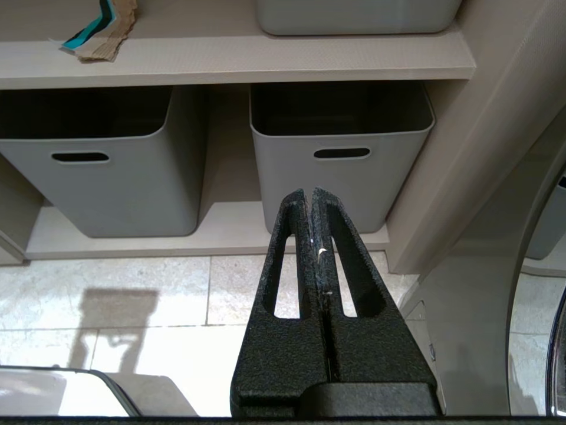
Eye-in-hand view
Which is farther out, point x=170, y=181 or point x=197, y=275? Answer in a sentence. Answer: I think point x=197, y=275.
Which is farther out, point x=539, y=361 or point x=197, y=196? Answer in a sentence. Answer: I think point x=197, y=196.
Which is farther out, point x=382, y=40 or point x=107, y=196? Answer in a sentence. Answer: I think point x=107, y=196.
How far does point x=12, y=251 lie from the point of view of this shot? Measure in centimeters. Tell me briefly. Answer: 71 cm.
